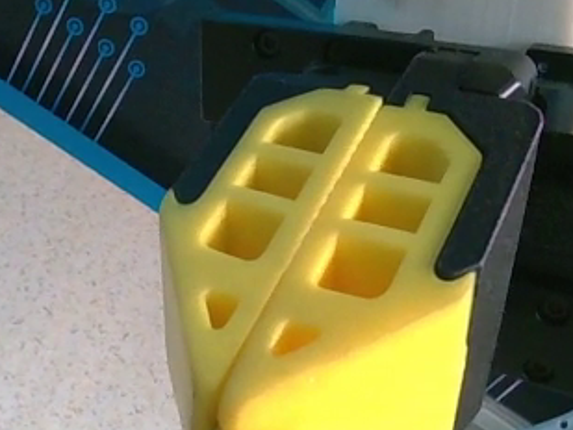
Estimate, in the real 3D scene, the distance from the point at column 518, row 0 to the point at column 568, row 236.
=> Taking depth into account, the point at column 518, row 0 and the point at column 568, row 236 are 1.8in apart.
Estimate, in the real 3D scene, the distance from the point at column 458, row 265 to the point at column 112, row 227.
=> Taking depth into account, the point at column 458, row 265 and the point at column 112, row 227 are 23.3in apart.
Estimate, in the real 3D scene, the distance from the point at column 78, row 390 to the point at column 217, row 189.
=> Taking depth into account, the point at column 78, row 390 and the point at column 217, row 189 are 16.9in apart.
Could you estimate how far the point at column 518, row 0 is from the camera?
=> The range from the camera to the point at column 518, row 0 is 5.6in.
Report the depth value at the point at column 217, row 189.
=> The z-distance from the camera to the point at column 217, row 189 is 4.5in.
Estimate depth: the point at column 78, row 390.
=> The photo places the point at column 78, row 390 at a depth of 19.7in.
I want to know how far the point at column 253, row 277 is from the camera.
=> The point at column 253, row 277 lies at roughly 4.0in from the camera.
